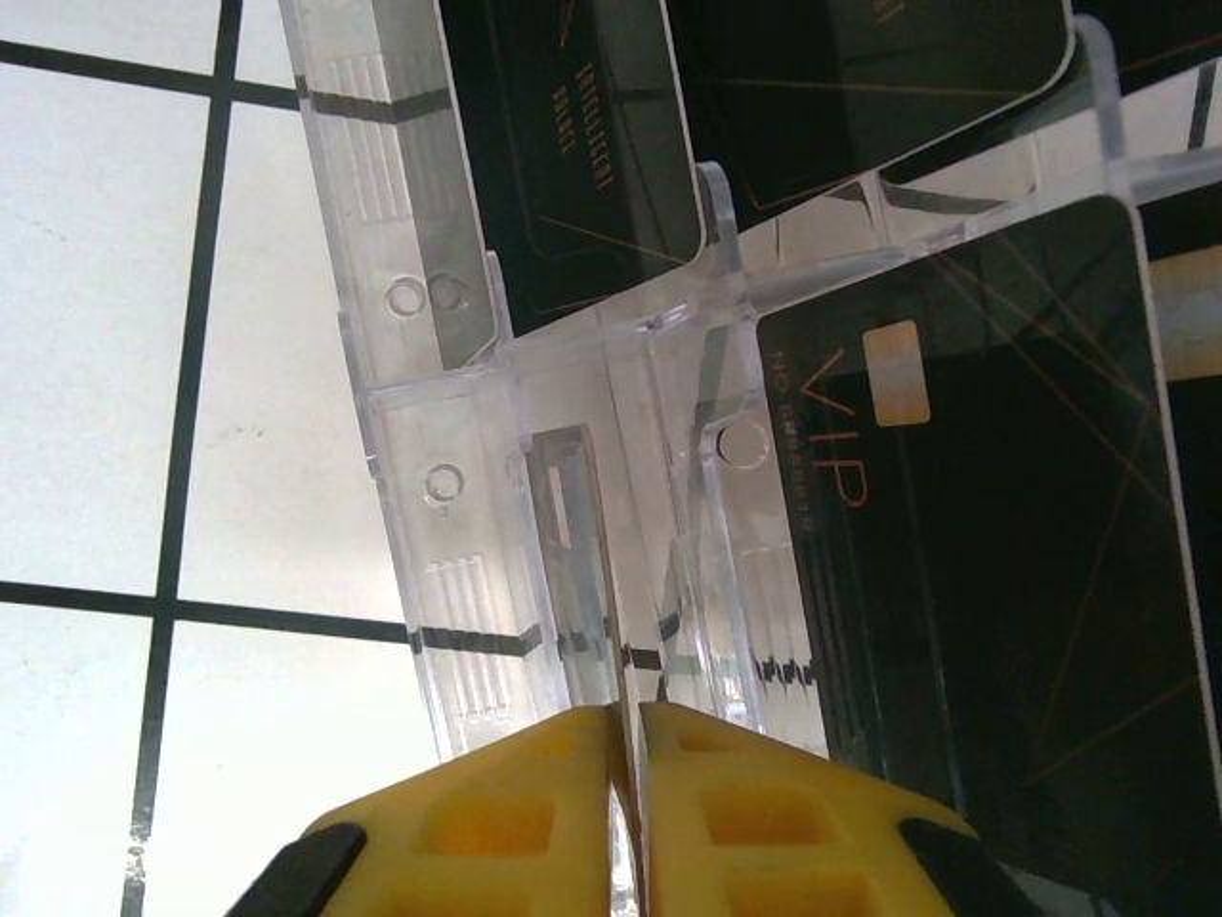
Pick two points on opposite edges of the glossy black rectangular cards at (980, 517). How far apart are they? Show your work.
Actual span ≈ 6.6 cm
Endpoints: (943, 254), (1031, 874)
Apparent span = √((1031 − 943)² + (874 − 254)²) = 626 px
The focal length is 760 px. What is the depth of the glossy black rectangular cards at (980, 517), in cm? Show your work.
Distance = focal length × actual span / apparent span = 760 × 6.6 / 626 = 8.0 cm
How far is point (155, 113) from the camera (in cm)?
14.1
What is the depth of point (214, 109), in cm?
14.2
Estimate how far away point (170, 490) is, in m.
0.144
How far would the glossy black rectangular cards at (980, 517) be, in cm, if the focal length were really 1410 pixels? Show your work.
Distance = focal length × actual span / apparent span = 1410 × 6.6 / 626 = 14.9 cm
